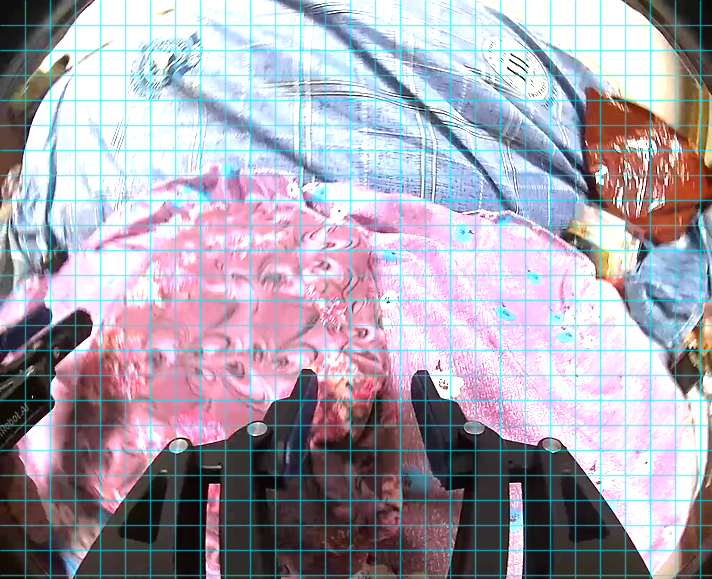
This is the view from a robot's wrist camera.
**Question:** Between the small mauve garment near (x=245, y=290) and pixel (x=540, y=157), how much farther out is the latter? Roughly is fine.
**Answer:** by 14 centimeters

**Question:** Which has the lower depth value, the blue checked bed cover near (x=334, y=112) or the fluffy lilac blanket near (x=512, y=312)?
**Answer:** Pretty sure it's the fluffy lilac blanket.

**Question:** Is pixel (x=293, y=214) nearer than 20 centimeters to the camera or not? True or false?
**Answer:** false

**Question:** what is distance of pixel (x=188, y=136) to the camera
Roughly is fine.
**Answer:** The depth is 29 centimeters.

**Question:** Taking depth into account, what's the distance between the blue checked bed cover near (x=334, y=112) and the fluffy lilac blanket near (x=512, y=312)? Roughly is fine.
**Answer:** Roughly 33 centimeters in a straight line.

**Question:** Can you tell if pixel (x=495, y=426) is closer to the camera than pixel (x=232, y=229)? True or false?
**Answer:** true

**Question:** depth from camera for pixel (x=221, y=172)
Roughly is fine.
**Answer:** It's roughly 30 centimeters from the lens.

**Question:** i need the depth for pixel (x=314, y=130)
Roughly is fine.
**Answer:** Close to 31 centimeters.

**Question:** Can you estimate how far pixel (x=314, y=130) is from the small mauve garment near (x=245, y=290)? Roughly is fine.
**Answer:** My estimate is 26 centimeters.

